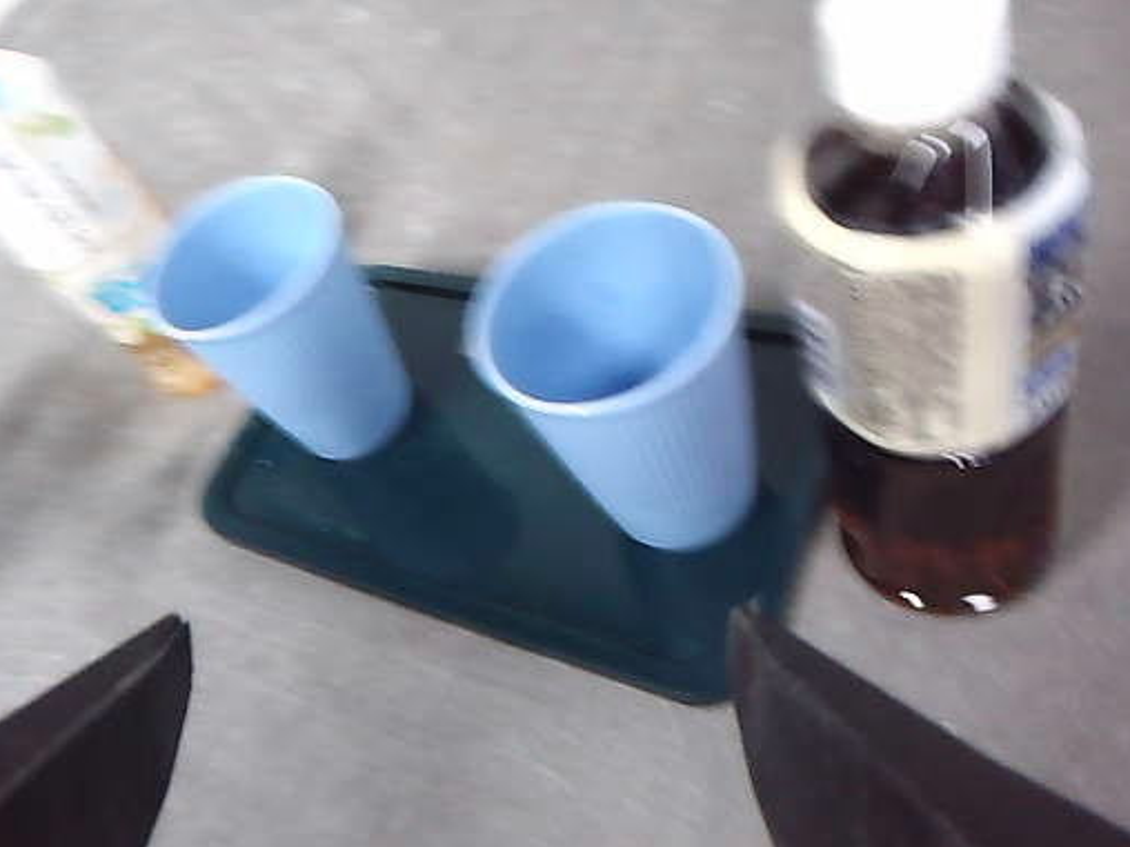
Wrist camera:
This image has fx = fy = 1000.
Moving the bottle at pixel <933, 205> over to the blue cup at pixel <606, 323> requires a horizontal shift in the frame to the left.
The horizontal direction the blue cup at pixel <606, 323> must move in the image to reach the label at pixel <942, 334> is right.
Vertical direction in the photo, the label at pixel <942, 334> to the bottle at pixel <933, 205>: up.
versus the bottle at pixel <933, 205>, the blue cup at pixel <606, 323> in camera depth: farther
